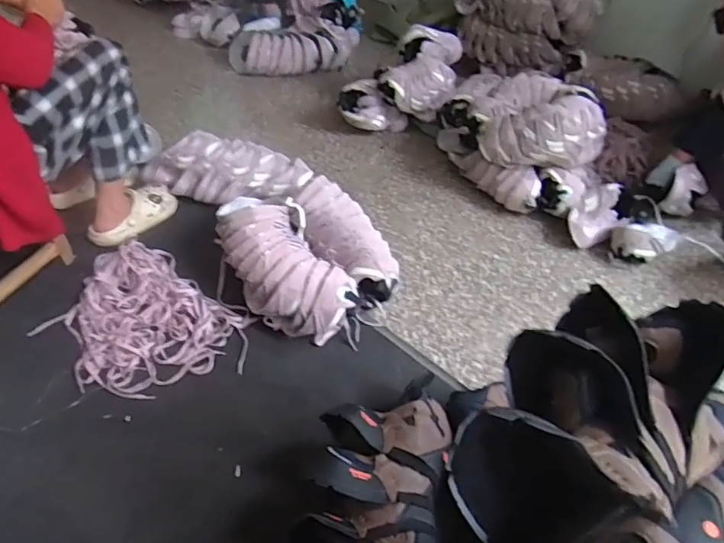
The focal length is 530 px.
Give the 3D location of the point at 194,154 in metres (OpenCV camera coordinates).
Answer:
(-0.458, -0.319, 1.434)

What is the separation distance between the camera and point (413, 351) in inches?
45.44

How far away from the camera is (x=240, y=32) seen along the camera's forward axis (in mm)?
2270

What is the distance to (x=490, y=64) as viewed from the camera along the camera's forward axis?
2.208 metres

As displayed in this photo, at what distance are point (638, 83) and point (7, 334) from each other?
2.222 metres

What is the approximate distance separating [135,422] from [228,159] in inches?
29.52

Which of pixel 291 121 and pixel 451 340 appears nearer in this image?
pixel 451 340

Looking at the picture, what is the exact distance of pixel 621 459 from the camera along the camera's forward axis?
43.8 cm

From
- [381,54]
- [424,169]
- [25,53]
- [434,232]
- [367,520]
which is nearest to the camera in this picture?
[367,520]

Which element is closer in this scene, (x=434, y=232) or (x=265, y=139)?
(x=434, y=232)

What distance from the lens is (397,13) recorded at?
267.7 cm

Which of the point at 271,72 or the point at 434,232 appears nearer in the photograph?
the point at 434,232

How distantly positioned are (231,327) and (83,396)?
31.1 centimetres

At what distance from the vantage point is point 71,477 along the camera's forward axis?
3.050 feet

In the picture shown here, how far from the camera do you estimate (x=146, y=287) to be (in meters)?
1.214

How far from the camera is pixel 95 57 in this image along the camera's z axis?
3.835ft

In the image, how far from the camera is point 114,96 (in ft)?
4.001

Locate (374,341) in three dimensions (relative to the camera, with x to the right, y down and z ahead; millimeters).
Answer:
(27, 153, 1153)

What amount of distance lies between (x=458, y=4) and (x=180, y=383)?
2040 millimetres

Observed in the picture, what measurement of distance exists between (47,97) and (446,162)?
3.808 feet

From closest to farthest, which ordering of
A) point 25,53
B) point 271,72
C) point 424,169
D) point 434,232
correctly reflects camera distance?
point 25,53 → point 434,232 → point 424,169 → point 271,72

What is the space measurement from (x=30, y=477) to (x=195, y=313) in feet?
1.387

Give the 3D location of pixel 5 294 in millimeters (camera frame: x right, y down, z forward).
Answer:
(-780, 51, 1152)
